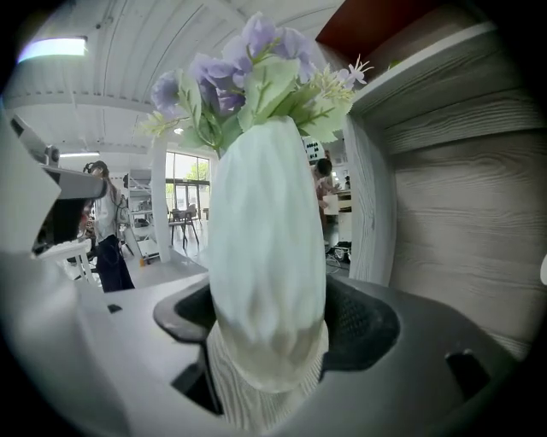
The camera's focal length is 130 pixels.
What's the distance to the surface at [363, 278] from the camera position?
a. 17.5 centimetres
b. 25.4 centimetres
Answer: a. 17.5 centimetres
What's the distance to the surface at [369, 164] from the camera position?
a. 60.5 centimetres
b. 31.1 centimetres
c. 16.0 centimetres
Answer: c. 16.0 centimetres
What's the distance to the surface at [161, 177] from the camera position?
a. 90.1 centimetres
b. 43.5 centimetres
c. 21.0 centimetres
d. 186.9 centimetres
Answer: d. 186.9 centimetres
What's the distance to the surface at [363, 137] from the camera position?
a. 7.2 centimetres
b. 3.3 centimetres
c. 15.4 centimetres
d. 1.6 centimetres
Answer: c. 15.4 centimetres
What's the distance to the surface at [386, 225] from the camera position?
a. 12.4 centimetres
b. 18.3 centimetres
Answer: b. 18.3 centimetres
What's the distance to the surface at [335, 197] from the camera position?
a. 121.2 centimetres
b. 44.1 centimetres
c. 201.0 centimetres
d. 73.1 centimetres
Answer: a. 121.2 centimetres
